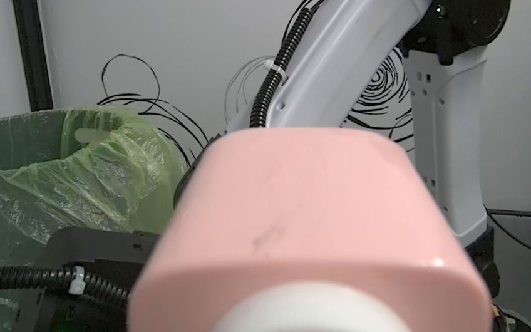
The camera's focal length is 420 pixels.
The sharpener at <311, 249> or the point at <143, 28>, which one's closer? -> The sharpener at <311, 249> is closest.
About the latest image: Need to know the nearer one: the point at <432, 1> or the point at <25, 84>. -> The point at <432, 1> is closer to the camera.
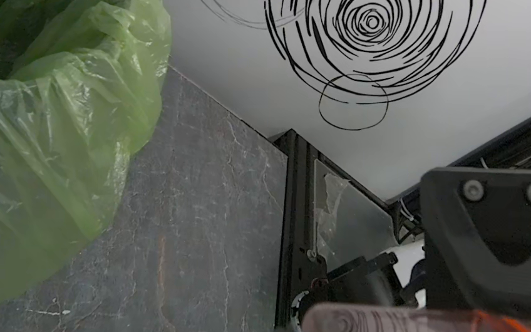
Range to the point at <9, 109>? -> Maybe 0.159 m.
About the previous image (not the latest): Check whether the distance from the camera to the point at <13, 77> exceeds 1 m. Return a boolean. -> False
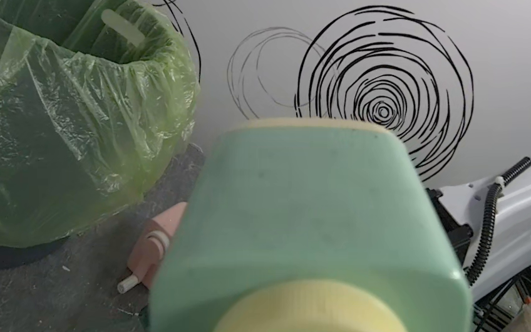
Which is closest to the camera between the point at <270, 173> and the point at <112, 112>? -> The closer one is the point at <270, 173>.
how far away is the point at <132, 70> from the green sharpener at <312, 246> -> That's roughly 0.315 m.
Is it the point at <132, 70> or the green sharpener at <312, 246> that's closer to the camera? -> The green sharpener at <312, 246> is the nearer one.
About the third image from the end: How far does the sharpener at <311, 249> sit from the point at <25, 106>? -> Approximately 0.963 m.
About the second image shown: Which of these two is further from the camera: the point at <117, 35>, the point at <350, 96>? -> The point at <350, 96>, by depth.
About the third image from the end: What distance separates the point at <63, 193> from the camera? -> Maybe 0.394 m.
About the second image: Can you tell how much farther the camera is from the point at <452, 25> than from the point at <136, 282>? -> About 0.140 m.
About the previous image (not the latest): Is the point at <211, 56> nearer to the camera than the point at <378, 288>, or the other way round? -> The point at <378, 288>.
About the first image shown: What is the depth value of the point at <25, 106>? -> Its depth is about 0.890 m.
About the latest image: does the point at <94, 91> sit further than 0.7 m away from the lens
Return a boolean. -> False
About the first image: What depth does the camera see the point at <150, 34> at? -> Roughly 0.807 m.
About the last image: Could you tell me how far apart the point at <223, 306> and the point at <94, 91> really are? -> Around 0.291 m, point to point.
